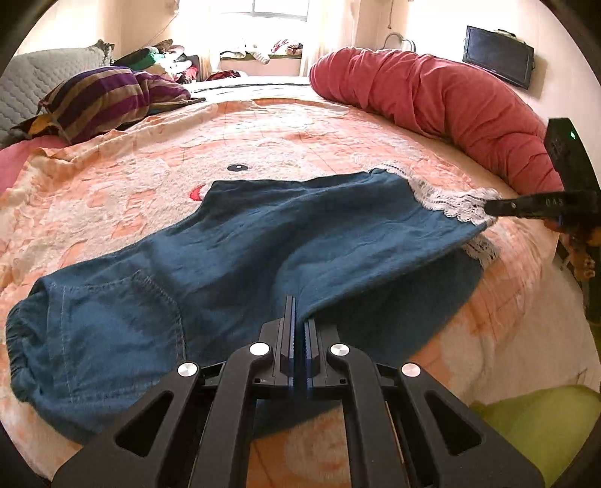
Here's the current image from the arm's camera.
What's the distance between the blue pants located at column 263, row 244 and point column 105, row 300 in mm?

142

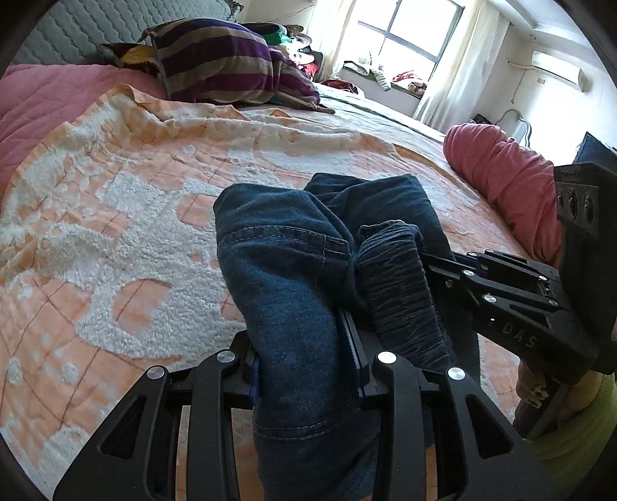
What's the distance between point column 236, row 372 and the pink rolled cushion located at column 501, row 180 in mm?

814

